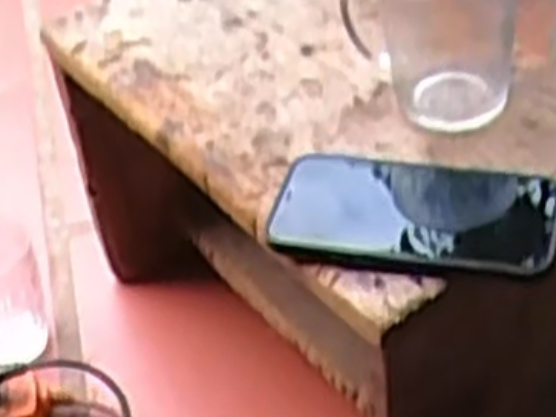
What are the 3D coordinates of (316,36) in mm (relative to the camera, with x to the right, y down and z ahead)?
(25, -115, 763)

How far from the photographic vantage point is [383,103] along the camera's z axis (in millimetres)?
717

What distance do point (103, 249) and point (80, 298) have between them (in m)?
0.053

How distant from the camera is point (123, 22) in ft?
2.644

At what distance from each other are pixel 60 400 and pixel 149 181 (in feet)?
0.633

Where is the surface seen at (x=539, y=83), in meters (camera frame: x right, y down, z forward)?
(0.165, -0.079, 0.724)

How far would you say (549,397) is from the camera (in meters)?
0.764

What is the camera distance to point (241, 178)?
0.691 meters

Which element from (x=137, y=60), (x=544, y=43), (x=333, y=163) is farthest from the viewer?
(x=544, y=43)

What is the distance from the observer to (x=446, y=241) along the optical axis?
2.410ft

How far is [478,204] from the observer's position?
73.2 cm

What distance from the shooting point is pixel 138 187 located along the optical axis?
90.7 cm

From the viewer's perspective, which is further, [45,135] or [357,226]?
[45,135]

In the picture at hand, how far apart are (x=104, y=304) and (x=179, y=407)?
11.6cm

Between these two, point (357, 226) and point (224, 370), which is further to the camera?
point (224, 370)

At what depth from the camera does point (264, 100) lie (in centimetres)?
73.8

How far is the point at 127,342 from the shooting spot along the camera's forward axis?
971 millimetres

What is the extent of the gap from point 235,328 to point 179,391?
0.240 feet

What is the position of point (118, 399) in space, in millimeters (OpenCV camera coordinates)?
(-128, 153, 914)

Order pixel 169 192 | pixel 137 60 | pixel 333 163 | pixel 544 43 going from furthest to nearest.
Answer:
pixel 544 43 > pixel 169 192 > pixel 137 60 > pixel 333 163

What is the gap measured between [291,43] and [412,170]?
0.134 m

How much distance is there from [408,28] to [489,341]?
0.202 meters

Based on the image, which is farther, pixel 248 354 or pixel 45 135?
pixel 45 135
